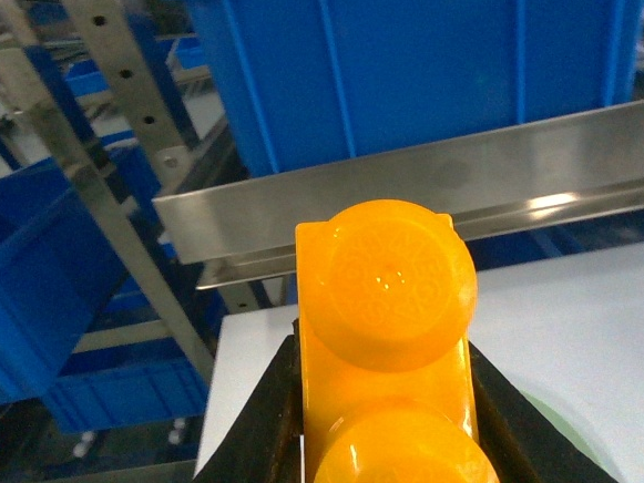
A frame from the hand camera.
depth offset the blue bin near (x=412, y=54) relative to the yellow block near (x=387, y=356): 26.4 cm
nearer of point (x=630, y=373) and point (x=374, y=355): Point (x=374, y=355)
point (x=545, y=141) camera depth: 35.4 cm
